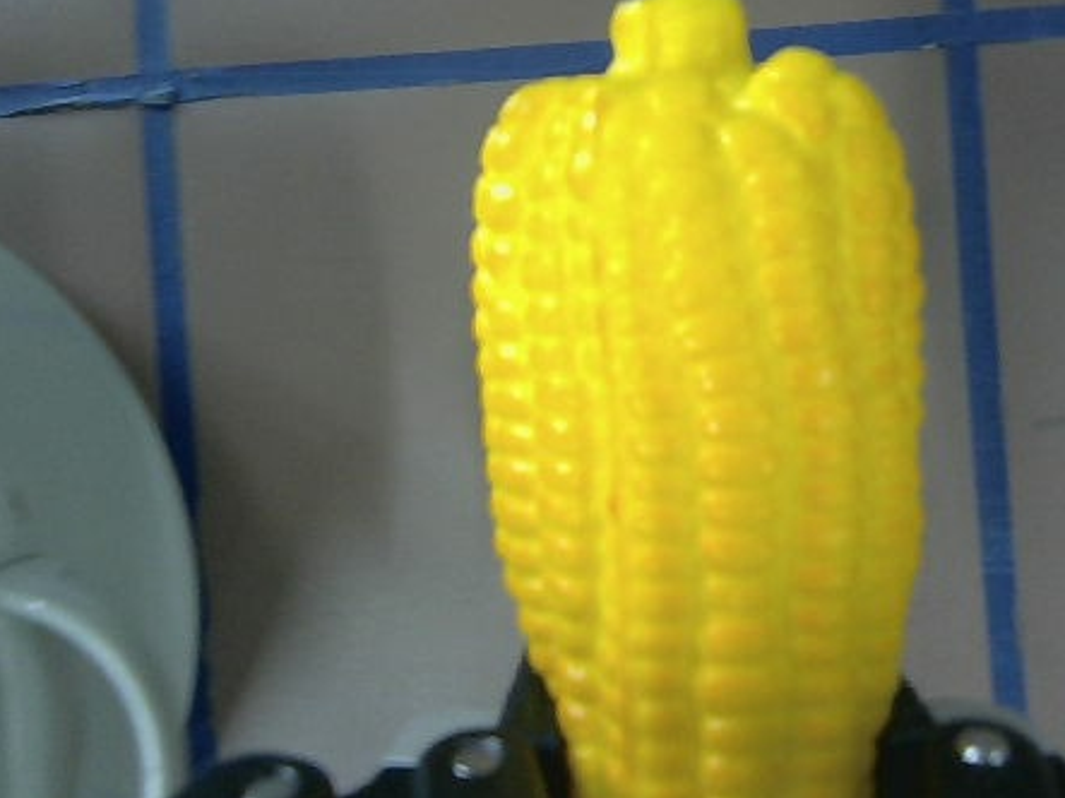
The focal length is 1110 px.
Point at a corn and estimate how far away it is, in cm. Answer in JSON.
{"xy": [698, 260], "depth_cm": 12.0}
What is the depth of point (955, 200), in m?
0.329
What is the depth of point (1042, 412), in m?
0.329
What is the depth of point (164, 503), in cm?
29.6
